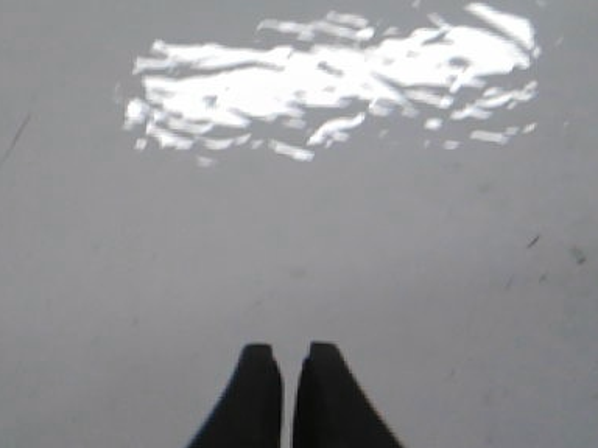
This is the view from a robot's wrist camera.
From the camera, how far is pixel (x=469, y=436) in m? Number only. 0.196
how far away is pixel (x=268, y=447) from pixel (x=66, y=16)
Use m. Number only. 0.167
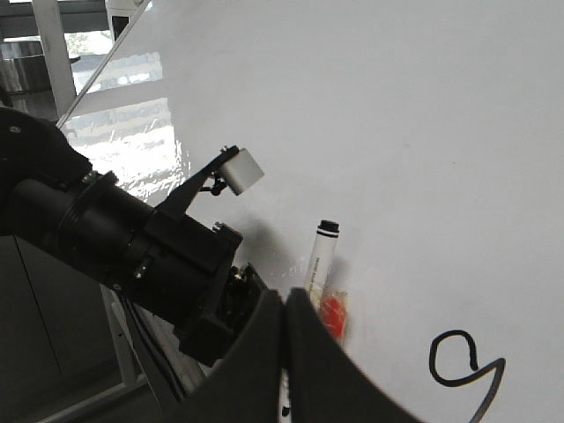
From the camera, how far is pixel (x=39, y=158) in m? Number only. 0.245
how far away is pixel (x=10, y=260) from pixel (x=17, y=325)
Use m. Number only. 0.190
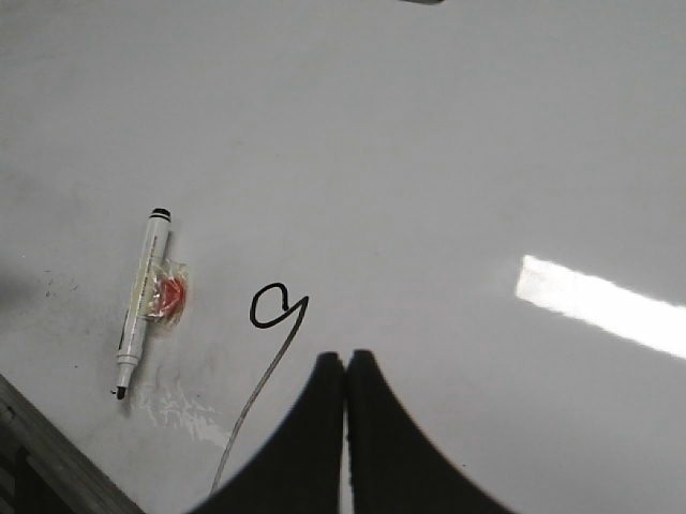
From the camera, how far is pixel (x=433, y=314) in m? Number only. 0.324
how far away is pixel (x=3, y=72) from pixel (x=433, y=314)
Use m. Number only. 0.616
